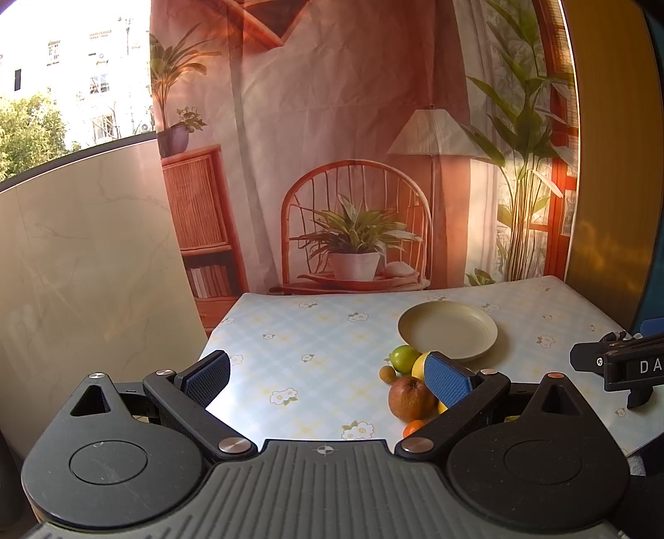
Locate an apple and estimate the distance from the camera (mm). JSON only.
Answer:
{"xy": [410, 398], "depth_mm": 377}

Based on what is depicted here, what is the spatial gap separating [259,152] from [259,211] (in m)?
0.16

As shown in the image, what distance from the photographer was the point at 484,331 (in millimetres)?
537

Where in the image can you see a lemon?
[420,366]

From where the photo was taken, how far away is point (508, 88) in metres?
0.60

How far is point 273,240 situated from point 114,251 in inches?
21.96

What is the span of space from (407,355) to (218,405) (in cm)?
31.8

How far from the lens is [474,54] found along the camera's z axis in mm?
566

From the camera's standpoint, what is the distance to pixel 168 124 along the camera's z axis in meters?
0.70

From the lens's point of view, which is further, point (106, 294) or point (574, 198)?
point (106, 294)

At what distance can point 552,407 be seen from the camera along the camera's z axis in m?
0.07

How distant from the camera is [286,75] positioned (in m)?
0.64

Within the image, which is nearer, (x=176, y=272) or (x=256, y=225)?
(x=256, y=225)

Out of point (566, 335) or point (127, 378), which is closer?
point (566, 335)

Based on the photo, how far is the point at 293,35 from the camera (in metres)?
0.59

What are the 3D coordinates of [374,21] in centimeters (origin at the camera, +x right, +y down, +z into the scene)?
(12.1, -63.6, 55.7)

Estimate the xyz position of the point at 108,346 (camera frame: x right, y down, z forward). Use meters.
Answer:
(-0.765, 0.234, 0.889)

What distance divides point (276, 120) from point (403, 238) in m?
0.45

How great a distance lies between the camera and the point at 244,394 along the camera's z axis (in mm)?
479

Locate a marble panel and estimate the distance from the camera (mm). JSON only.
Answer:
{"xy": [83, 257], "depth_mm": 772}
